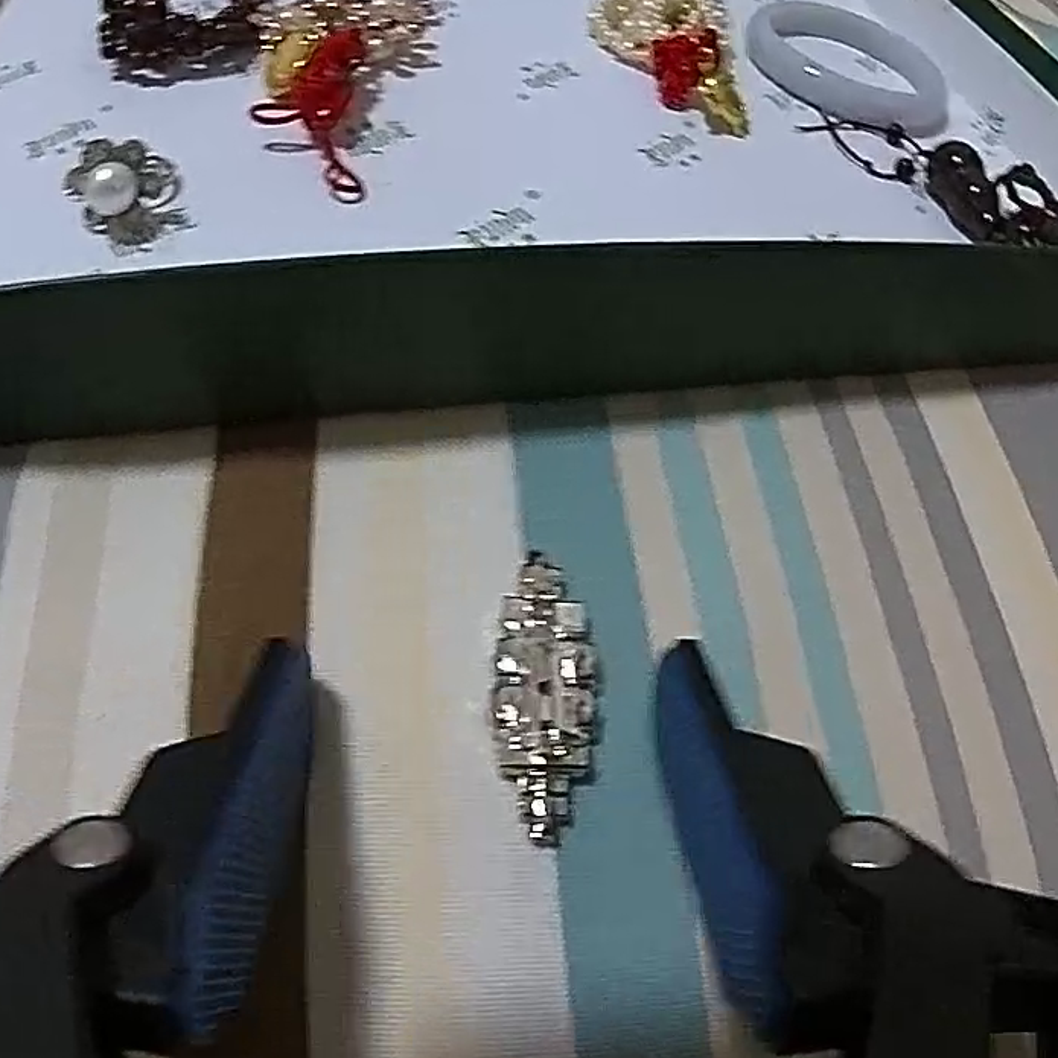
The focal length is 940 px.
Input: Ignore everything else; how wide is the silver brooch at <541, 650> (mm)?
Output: around 15 mm
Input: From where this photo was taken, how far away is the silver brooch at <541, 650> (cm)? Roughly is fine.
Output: around 13 cm
